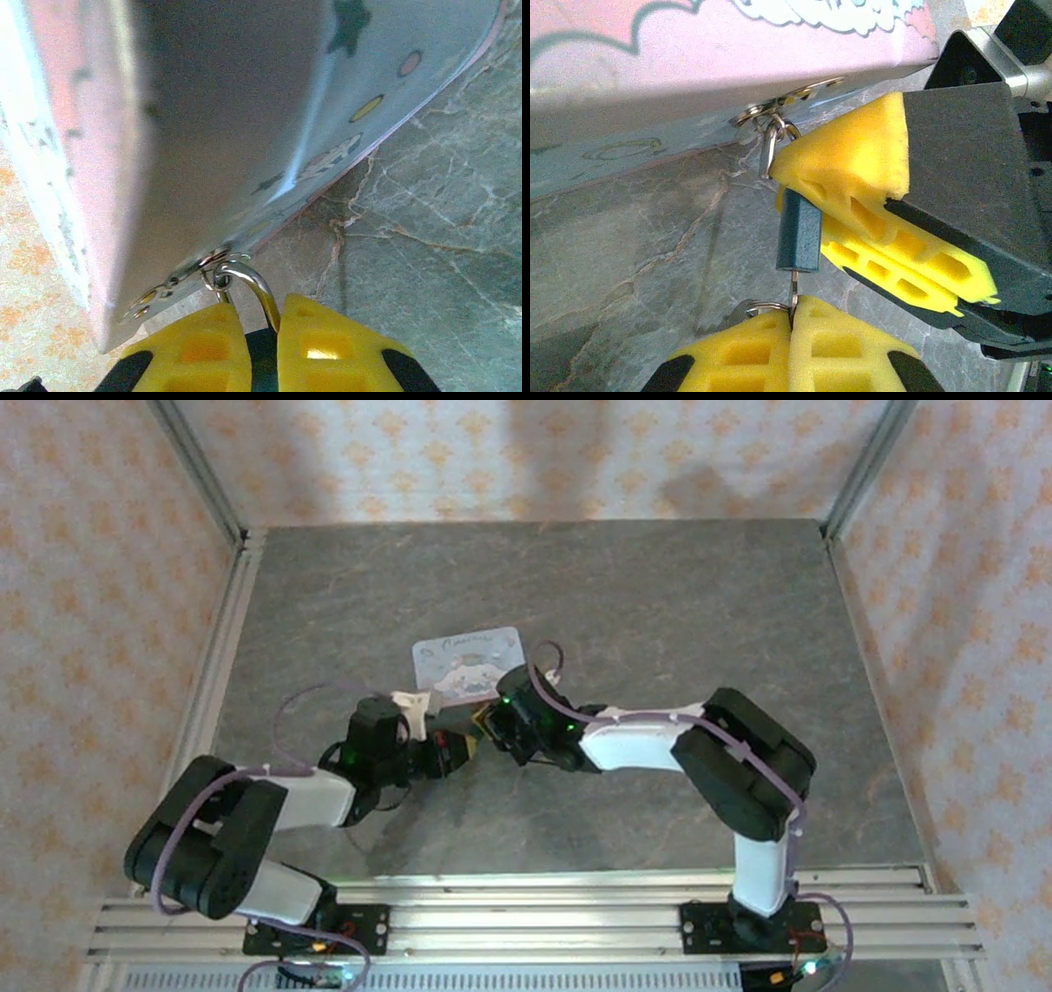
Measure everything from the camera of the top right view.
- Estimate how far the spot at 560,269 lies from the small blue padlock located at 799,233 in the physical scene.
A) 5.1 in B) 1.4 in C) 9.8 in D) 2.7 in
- D
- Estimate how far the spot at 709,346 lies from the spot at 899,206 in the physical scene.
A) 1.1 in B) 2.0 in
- B
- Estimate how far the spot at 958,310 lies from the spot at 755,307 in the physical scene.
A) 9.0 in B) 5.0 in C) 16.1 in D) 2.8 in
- D
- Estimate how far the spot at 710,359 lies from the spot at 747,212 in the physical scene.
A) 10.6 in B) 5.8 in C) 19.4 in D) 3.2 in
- D
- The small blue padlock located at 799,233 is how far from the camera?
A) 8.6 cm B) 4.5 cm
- A
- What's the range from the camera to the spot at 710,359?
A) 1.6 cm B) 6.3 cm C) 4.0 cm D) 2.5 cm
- B
